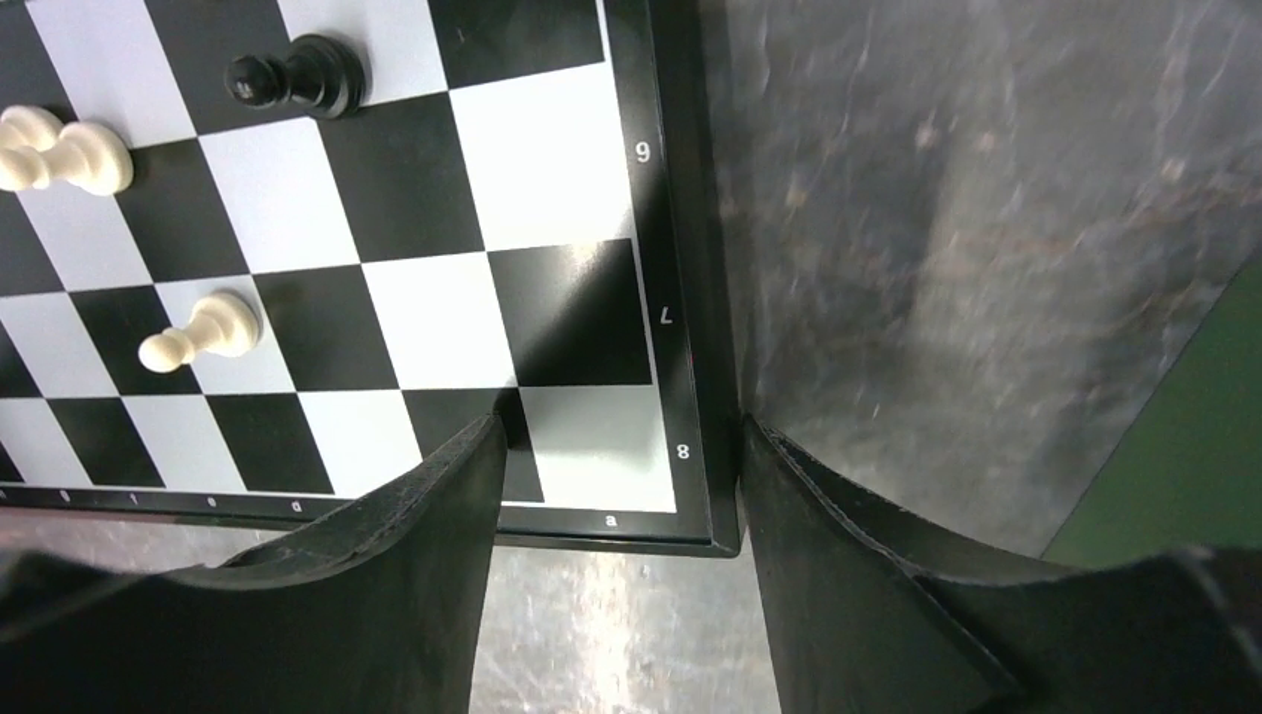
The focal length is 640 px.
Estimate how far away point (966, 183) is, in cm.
12.0
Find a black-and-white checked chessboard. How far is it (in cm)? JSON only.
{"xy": [435, 234], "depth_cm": 13.7}
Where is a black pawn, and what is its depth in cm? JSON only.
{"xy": [317, 81], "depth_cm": 12.3}
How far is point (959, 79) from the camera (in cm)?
11.4
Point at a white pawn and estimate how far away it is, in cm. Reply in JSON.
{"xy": [220, 333], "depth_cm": 15.6}
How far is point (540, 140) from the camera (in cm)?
12.4
